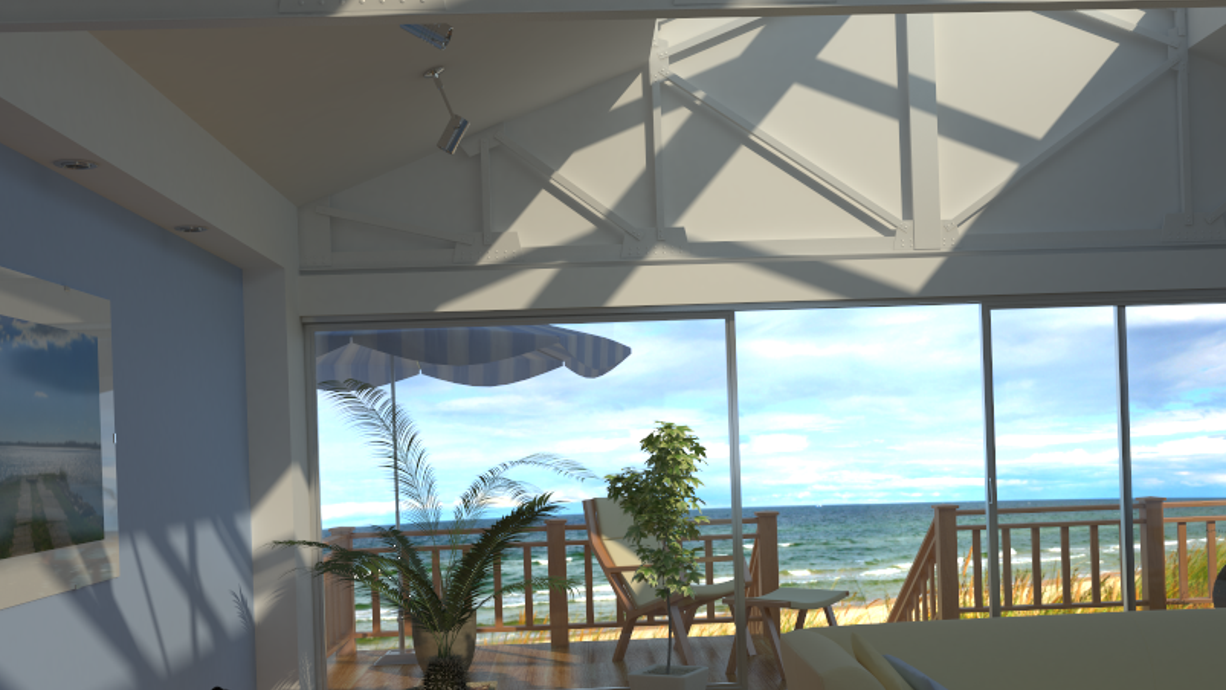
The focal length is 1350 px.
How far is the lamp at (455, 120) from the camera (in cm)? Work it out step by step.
Edges: (437, 66), (453, 153)
Real size: about 37.0 cm
Apparent size = sqrt((453 - 437)^2 + (153 - 66)^2) = 88 px
Depth = focal length * real size / apparent size = 1350 * 37.0 / 88 = 567.6 cm
